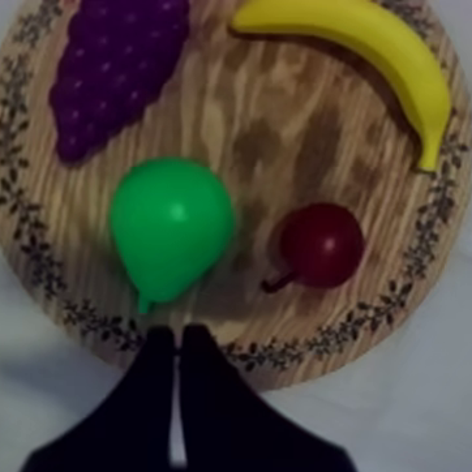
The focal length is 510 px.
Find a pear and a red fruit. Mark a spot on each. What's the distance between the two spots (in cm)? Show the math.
Pear: at (171, 224), depth ≈ 26.3 cm
Red fruit: at (320, 245), depth ≈ 27.6 cm
Offset in the image plane ≈ 8.5 cm
Depth offset = 27.6 - 26.3 = 1.3 cm
Total distance = √(offset in the image plane² + depth offset²) = √(8.5² + 1.3²) = 8.6 cm
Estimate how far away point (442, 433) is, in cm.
33.1
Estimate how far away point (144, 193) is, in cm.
26.5
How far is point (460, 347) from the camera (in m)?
0.32
